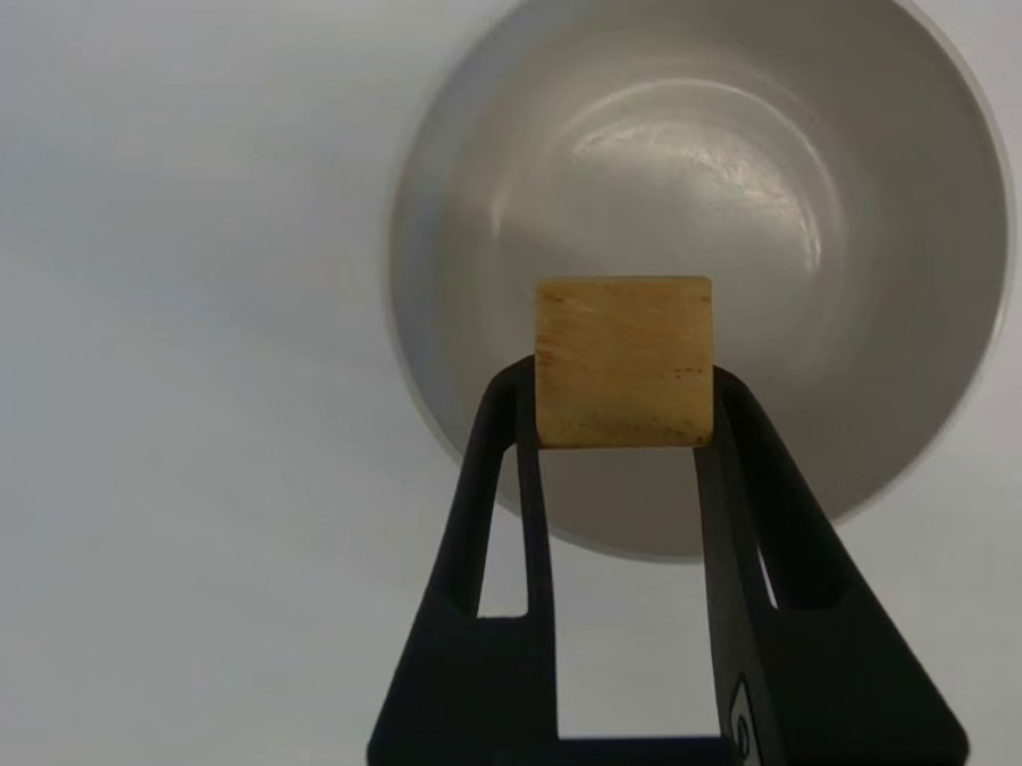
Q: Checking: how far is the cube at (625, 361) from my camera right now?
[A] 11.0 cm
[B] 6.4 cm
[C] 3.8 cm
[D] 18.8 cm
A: [A] 11.0 cm
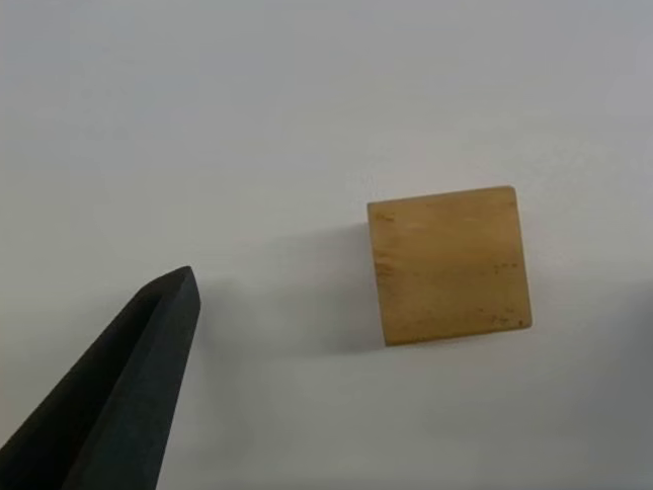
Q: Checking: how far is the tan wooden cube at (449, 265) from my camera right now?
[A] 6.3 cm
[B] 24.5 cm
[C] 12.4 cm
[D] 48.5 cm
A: [C] 12.4 cm
